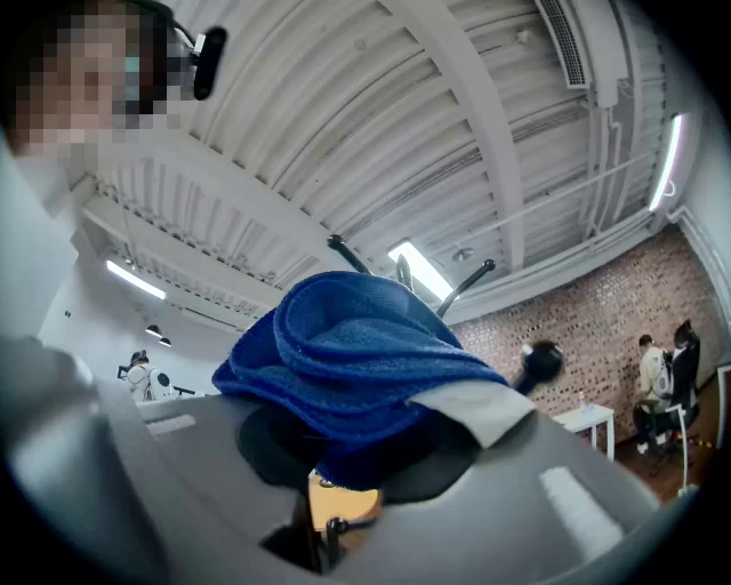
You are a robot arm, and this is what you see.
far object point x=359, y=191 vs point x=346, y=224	Point x=346, y=224
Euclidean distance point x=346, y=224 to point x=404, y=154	0.80m
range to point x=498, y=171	0.90m
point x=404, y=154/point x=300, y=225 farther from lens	Point x=300, y=225
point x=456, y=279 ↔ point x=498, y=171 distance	1.66m
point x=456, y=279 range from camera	2.35m
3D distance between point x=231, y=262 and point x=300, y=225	1.40m
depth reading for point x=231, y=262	1.98m
